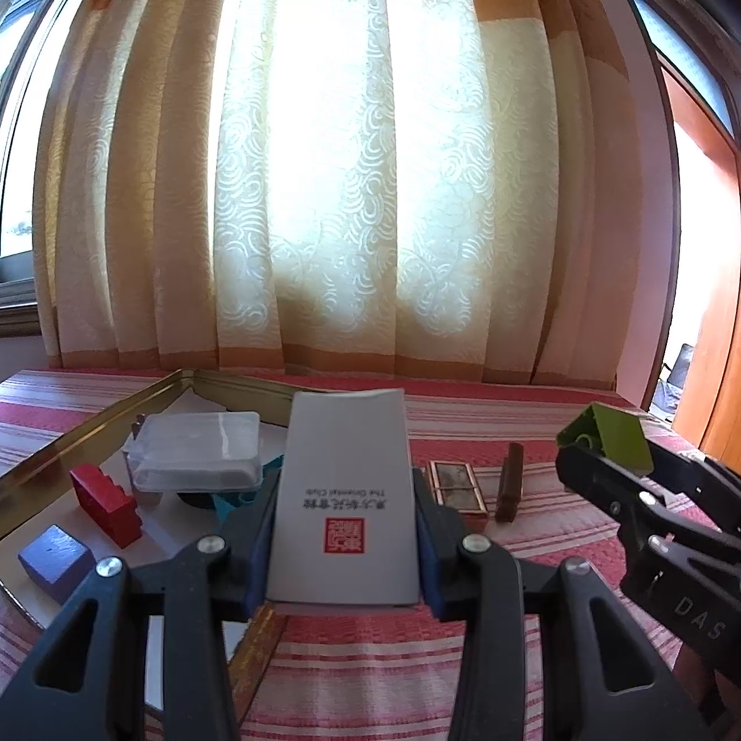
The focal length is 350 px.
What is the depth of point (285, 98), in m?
0.349
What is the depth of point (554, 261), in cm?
45.9
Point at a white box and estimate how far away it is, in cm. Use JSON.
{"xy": [347, 502], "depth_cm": 9.6}
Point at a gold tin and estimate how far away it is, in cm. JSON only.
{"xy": [68, 442], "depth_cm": 20.2}
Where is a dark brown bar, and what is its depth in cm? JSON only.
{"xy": [511, 482], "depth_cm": 25.5}
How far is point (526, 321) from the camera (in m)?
0.502
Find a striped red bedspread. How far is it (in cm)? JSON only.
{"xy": [553, 542], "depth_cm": 21.8}
